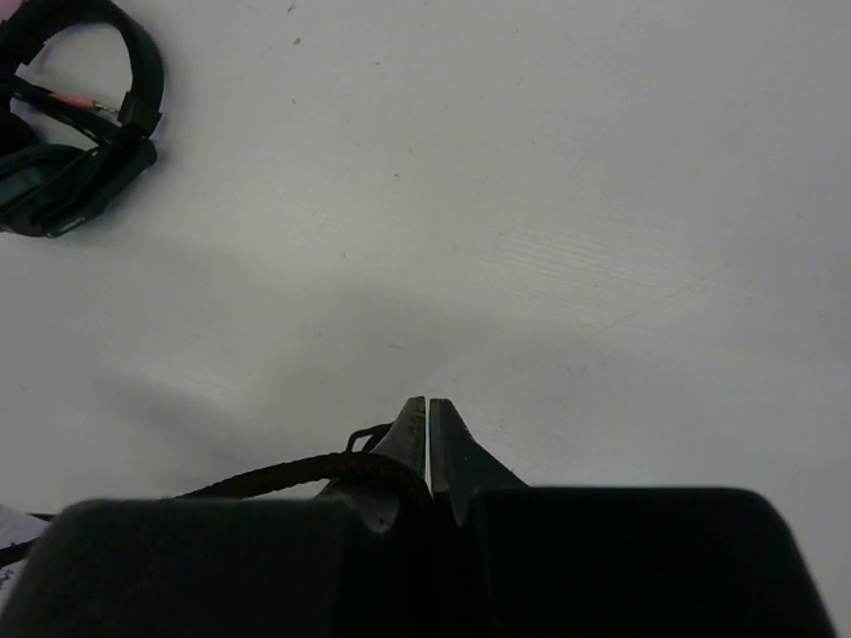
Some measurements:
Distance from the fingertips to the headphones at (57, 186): 15.9 inches.
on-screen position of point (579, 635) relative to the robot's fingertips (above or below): Below.
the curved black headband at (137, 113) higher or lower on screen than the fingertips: Higher.
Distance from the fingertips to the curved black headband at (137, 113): 15.5 inches.
